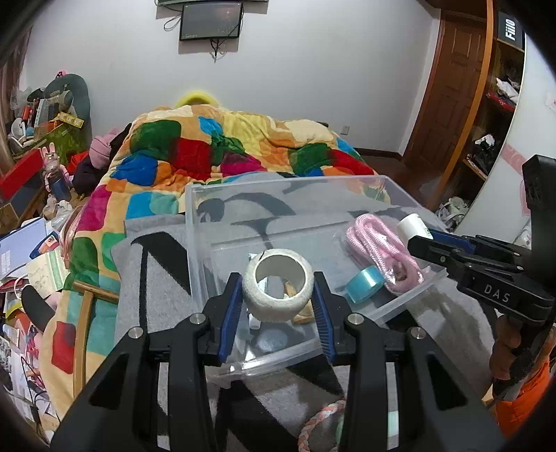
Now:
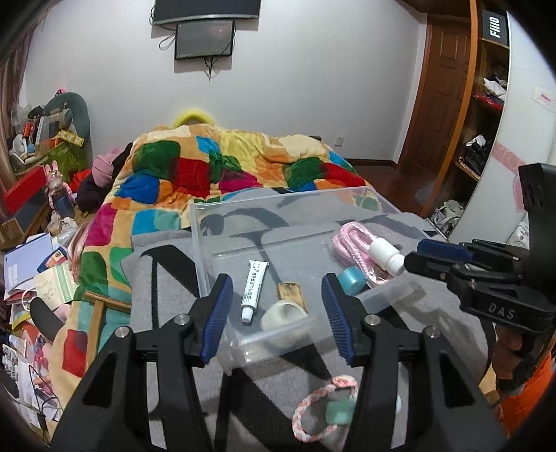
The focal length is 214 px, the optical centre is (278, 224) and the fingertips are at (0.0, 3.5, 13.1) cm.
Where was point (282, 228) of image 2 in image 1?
[289, 217]
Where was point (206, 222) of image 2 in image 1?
[205, 207]
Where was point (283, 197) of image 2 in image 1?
[289, 182]
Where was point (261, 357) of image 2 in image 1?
[265, 368]
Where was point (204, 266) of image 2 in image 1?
[198, 258]
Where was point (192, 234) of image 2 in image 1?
[186, 220]
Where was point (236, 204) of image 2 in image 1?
[238, 187]
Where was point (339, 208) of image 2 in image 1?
[348, 197]
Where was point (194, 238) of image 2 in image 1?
[188, 225]
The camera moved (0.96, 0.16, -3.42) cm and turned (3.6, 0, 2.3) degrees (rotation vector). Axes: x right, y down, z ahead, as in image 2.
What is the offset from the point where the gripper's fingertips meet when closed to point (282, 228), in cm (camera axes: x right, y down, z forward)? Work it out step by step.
In image 1: (289, 217)
Lens distortion: small
With the camera's turn undone = (289, 217) rotated by (-3.6, 0, -2.3) degrees = (289, 230)
Shift in x = 289 - 282 = 7 px, too small to triangulate
Depth by eye: about 29.9 cm
Right of the camera: about 0.7 cm
Down from the camera: about 0.5 cm
Offset = (right, down, depth) - fingertips = (0.7, 0.5, 29.9) - (0.0, 3.5, 13.1) = (0.7, -3.0, 16.8) cm
If I closed now, would that point be between the fingertips? no
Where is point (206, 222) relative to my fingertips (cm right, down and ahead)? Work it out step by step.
In image 1: (205, 207)
Lens distortion: small
With the camera's turn undone = (205, 207) rotated by (-3.6, 0, -2.3) degrees = (205, 223)
Shift in x = 205 - 206 = -1 px, too small to triangulate
Depth by eye: about 23.5 cm
Right of the camera: about -8.1 cm
Down from the camera: about -0.3 cm
Offset = (right, down, depth) - fingertips = (-8.1, -0.3, 23.5) - (0.0, 3.5, 13.1) = (-8.1, -3.8, 10.4) cm
If I closed now, would that point be between the fingertips? no
